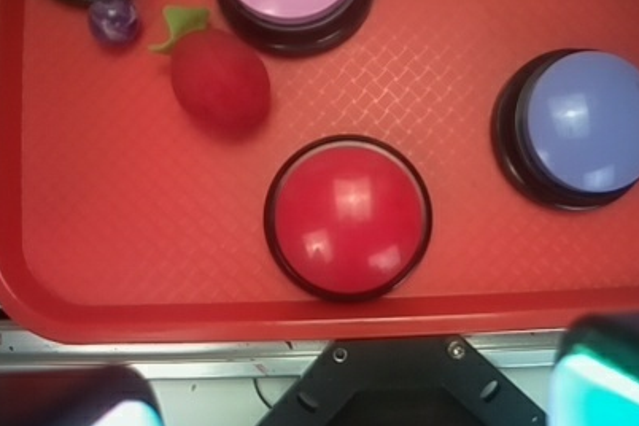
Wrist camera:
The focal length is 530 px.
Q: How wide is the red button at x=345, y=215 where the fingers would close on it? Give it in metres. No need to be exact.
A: The red button at x=345, y=215: about 0.08 m.
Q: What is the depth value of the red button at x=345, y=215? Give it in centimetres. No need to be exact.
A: Roughly 24 cm from the viewpoint.
